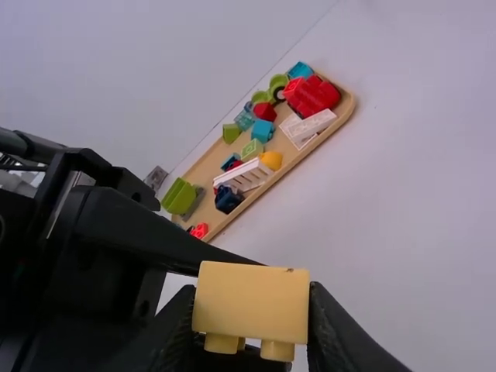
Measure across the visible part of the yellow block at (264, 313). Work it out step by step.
True size ≈ 3.2 cm
Opposite edges: (193, 307), (308, 317)
Apparent size = √((308 - 193)² + (317 - 307)²) = 115 px
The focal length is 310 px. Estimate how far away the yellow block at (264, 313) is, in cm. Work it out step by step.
Distance from the camera = focal length × true size / apparent size = 310 × 3.2 / 115 = 8.6 cm
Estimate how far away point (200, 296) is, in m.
0.09
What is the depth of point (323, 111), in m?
0.41
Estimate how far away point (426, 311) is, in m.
0.20
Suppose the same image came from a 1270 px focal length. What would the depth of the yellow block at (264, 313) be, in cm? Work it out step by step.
Distance from the camera = focal length × true size / apparent size = 1270 × 3.2 / 115 = 35.3 cm
